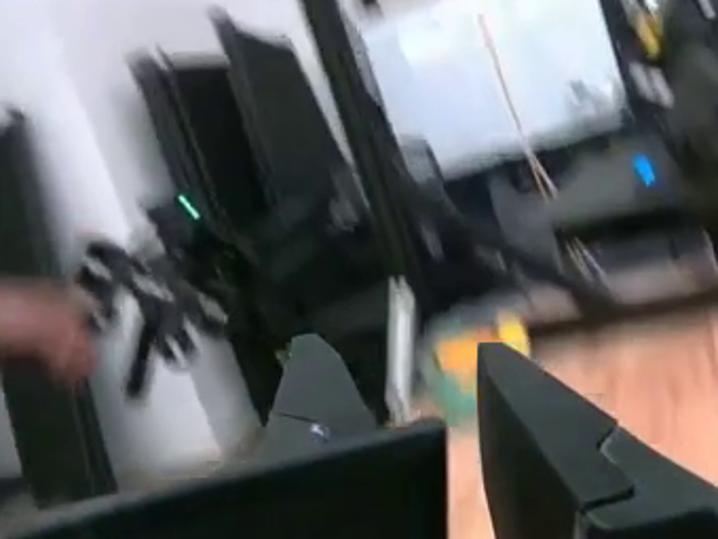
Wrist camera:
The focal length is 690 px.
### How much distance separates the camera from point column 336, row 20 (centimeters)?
73.8 cm.

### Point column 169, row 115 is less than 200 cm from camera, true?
No.

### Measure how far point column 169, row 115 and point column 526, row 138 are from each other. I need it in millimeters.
1660 mm.

